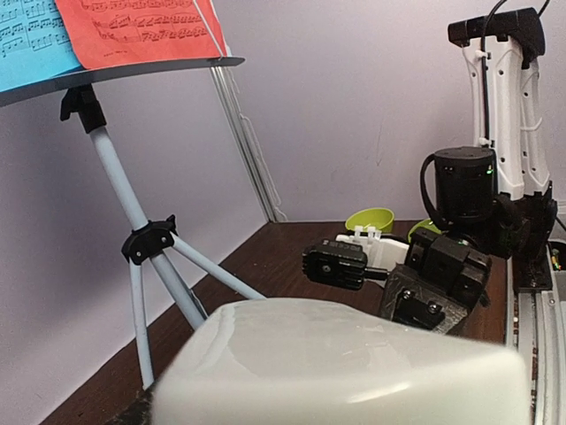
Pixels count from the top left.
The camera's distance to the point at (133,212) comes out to 28.0 centimeters.
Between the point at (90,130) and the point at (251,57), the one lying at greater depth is the point at (251,57).
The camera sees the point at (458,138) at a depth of 59.5 centimeters.
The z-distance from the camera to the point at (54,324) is 48.0 centimeters.
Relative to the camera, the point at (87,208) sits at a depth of 56.6 centimeters.
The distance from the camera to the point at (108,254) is 60.0 centimeters.
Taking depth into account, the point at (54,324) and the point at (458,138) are 99.7 centimeters apart.
